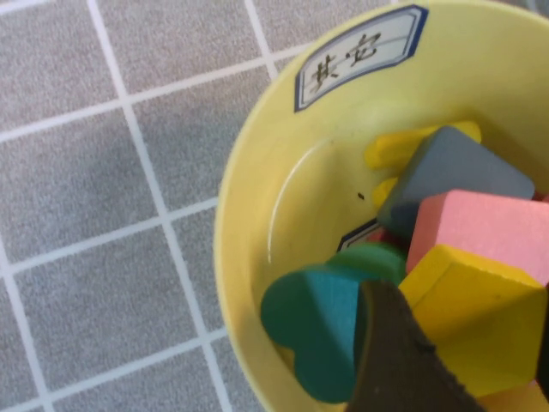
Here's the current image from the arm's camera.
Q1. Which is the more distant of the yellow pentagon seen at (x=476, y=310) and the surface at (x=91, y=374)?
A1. The surface at (x=91, y=374)

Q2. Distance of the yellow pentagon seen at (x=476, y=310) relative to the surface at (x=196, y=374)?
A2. 0.105 metres

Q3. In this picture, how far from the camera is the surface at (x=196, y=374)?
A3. 0.182 metres

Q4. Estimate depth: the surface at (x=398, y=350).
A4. 0.082 metres

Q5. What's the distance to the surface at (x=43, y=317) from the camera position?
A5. 0.175 metres

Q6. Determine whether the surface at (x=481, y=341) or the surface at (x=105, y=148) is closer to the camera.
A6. The surface at (x=481, y=341)

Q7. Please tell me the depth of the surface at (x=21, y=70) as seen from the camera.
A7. 0.187 metres

